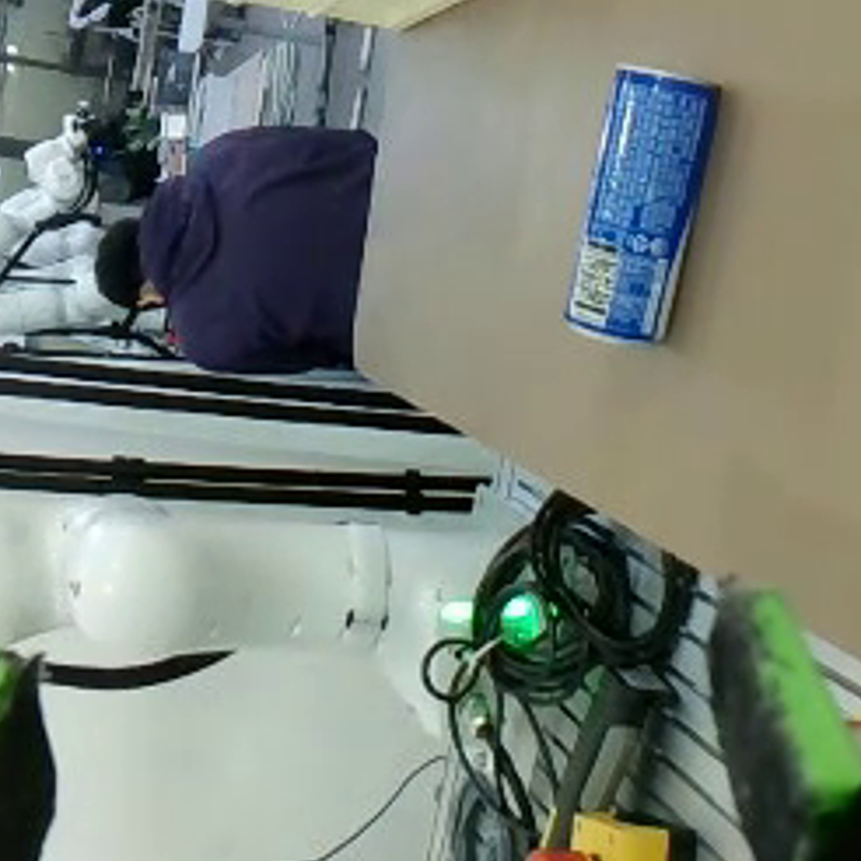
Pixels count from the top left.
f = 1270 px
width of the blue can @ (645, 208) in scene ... 2.0 in
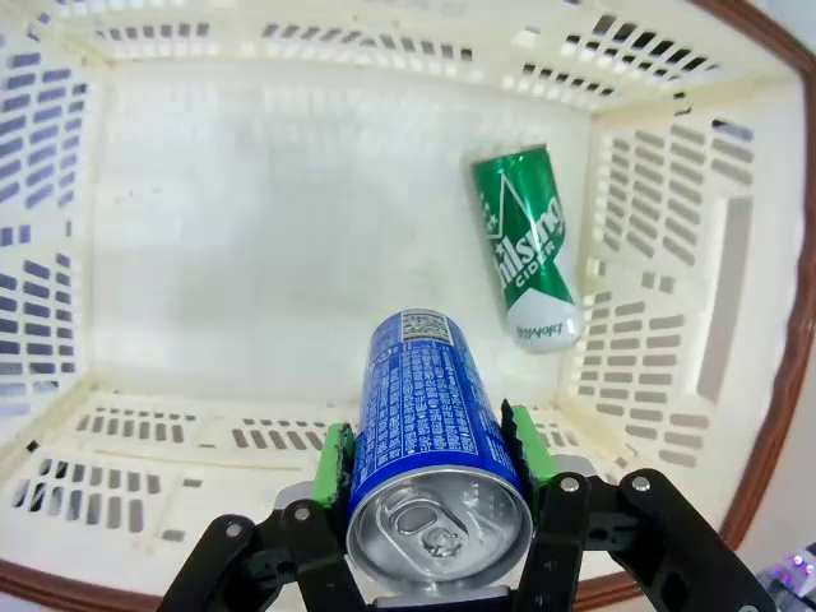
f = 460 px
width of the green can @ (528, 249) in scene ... 1.9 in
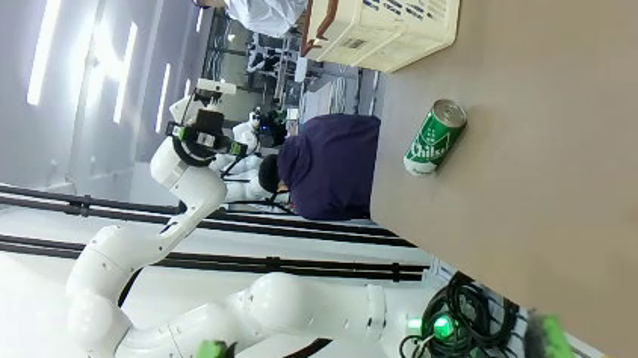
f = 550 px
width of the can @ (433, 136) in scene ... 2.1 in
